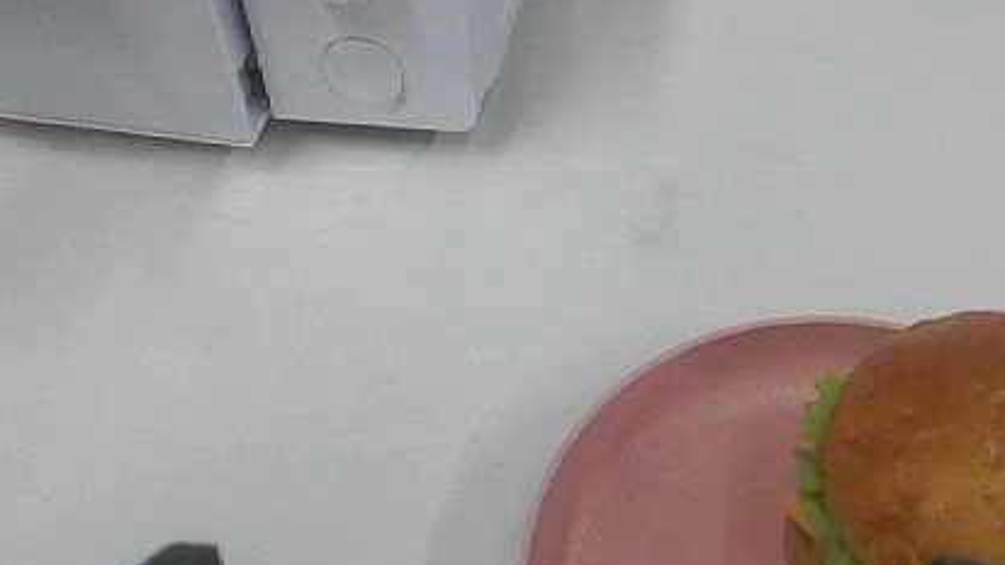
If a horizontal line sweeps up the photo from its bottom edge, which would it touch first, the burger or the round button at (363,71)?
the burger
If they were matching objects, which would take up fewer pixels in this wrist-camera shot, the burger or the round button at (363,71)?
the round button
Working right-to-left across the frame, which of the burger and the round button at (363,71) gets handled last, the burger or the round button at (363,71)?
the round button
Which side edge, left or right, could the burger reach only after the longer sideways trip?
left
